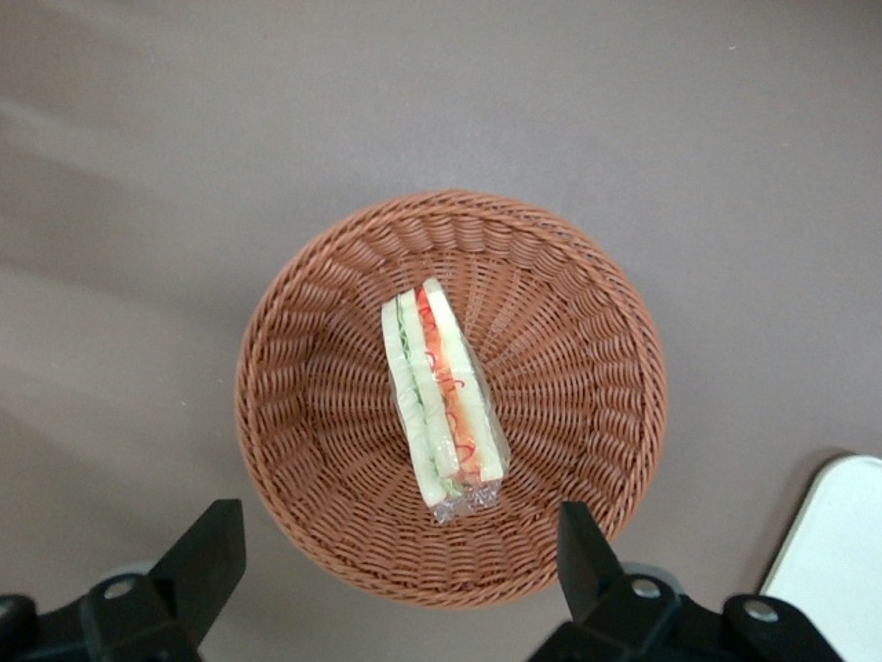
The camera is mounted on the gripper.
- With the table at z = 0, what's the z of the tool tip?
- 25.1 centimetres
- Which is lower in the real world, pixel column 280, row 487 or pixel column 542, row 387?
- pixel column 542, row 387
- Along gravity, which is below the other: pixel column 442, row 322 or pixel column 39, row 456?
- pixel column 39, row 456
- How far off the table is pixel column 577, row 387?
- 1.5 centimetres
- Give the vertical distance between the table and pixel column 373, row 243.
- 4.0 centimetres
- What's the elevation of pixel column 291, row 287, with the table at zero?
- 5.6 centimetres
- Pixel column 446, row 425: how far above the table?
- 11.5 centimetres
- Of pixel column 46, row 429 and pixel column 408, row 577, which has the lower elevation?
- pixel column 46, row 429
